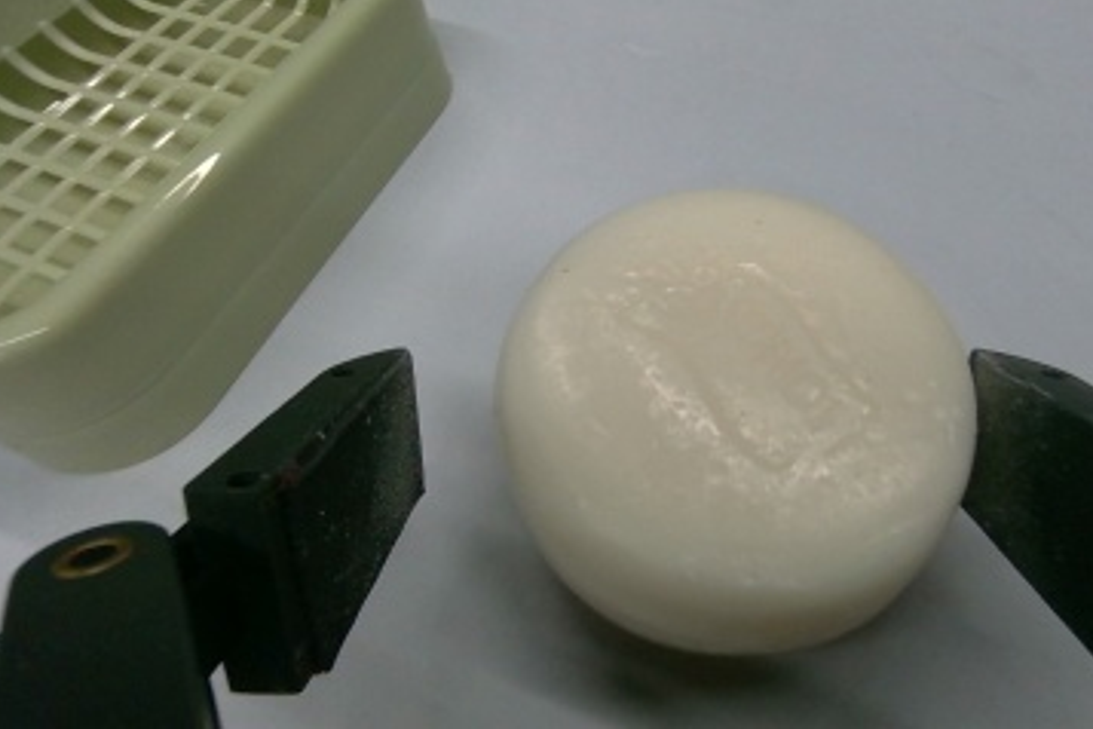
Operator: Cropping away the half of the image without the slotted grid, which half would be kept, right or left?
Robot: Left.
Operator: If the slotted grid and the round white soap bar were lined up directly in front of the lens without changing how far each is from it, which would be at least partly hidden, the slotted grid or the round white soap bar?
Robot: The slotted grid.
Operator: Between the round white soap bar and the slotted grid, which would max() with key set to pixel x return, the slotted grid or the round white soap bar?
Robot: The round white soap bar.
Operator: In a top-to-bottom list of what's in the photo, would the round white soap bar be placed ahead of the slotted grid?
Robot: No.
